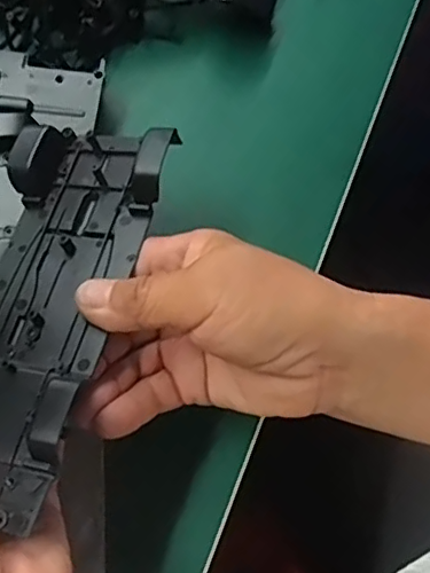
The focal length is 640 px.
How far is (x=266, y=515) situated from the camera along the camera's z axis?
57.5 centimetres

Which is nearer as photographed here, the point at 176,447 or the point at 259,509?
the point at 176,447

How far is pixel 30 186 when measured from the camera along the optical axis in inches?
12.28

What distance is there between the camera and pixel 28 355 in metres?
0.267

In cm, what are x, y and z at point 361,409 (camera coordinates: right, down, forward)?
(6.0, 5.2, 26.9)

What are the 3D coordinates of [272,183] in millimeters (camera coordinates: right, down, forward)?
(32, -59, 384)

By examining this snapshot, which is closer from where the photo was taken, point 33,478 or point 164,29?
point 33,478

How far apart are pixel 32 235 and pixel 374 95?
22.2 cm

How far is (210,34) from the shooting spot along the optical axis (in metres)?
0.408

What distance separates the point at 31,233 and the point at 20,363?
72mm

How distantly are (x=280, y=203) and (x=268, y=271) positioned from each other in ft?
0.457

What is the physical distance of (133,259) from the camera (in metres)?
0.285

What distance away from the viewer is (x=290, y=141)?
0.392 metres

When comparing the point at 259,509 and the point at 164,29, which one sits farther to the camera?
the point at 259,509

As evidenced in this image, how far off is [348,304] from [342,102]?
0.188 m

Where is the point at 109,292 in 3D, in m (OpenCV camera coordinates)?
(-0.044, 0.003, 0.265)

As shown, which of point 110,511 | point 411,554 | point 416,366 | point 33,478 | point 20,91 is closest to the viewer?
point 33,478

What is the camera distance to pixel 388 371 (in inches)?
10.21

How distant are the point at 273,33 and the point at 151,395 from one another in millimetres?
255

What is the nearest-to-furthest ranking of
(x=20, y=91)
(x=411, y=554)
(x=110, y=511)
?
(x=110, y=511)
(x=20, y=91)
(x=411, y=554)

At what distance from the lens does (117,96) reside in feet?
1.285

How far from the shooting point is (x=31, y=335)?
273 millimetres
